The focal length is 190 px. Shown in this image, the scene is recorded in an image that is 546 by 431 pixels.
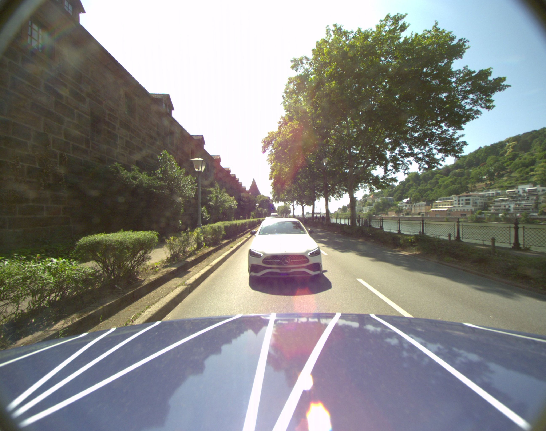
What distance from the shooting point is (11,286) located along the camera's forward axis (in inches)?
78.8

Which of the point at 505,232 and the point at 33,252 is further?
the point at 505,232

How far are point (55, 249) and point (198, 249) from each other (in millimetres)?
4127

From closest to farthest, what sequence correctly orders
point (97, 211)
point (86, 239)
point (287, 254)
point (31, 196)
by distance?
point (287, 254)
point (31, 196)
point (97, 211)
point (86, 239)

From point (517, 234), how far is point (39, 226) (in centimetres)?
1790

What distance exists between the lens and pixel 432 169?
17.8m

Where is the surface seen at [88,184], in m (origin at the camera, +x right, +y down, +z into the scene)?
(-7.39, -1.33, 7.62)

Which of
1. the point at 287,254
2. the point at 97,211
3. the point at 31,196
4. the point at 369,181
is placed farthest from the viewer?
the point at 369,181

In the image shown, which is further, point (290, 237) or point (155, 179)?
point (155, 179)

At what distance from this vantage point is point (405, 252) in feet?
28.3

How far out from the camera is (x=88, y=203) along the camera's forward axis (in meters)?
7.50

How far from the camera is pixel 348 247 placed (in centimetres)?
1028

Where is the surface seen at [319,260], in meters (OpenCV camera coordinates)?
(1.05, 0.99, 4.50)

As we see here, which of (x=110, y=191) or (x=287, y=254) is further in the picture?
(x=110, y=191)

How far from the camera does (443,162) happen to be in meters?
16.4

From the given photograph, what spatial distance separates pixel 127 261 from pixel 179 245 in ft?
7.32

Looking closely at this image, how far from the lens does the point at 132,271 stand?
343cm

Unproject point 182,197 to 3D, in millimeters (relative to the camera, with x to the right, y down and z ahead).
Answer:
(-5751, -1297, 12063)

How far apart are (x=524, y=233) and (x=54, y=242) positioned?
56.5ft

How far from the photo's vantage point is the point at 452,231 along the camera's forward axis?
1085 centimetres

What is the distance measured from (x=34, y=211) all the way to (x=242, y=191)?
145 ft

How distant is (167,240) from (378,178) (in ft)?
89.3

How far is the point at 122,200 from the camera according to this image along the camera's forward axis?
899 cm
